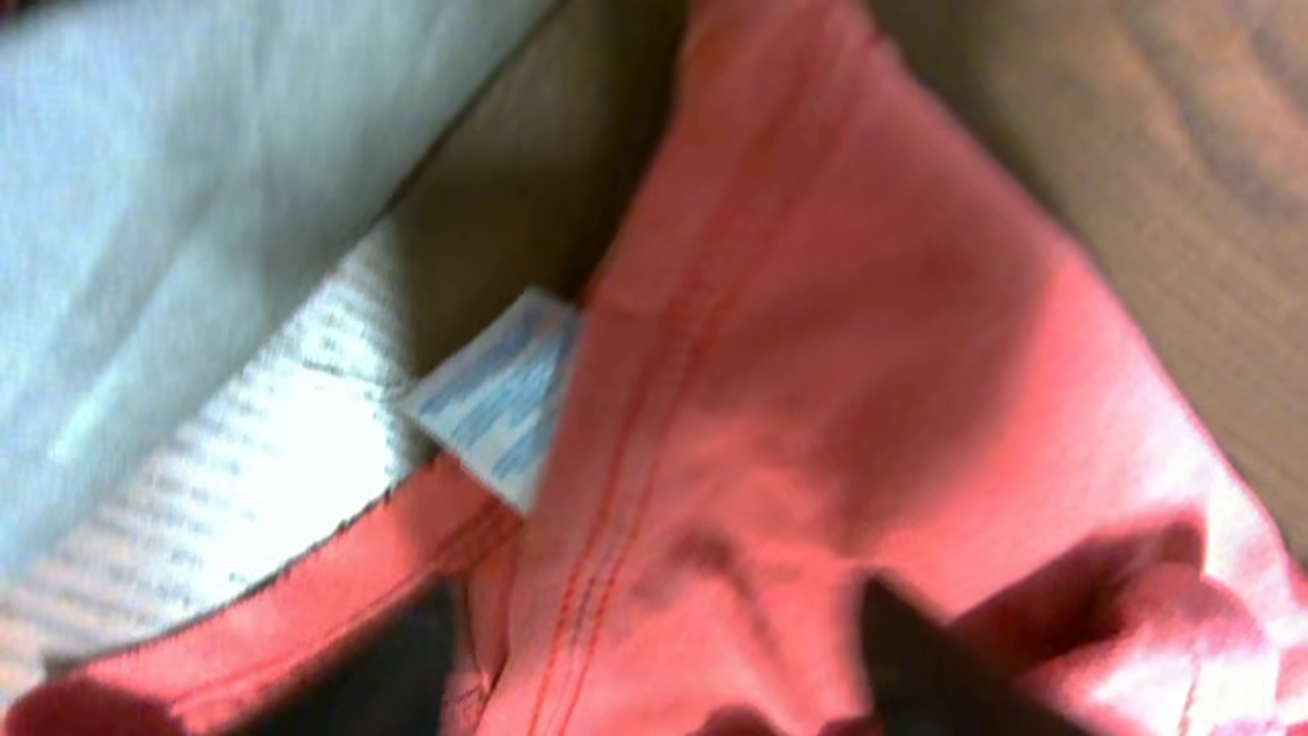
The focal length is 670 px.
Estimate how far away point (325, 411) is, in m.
0.112
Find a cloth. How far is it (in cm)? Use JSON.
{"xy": [873, 399], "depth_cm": 11.2}
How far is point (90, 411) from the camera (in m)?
0.081
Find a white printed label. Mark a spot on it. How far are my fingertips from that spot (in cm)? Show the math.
Where the fingertips would meet: pixel (653, 603), depth ≈ 9.5 cm
White printed label: pixel (483, 405), depth ≈ 11.3 cm
Ahead = object depth - fingertip depth = 11.3 - 9.5 = 1.8 cm
Right of the fingertips ≈ -2.9 cm
Down from the fingertips ≈ -2.7 cm
Straight-line distance = sqrt(ahead^2 + right^2 + down^2) = sqrt(1.8^2 + (-2.9)^2 + (-2.7)^2) = 4.4 cm
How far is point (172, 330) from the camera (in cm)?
7.9
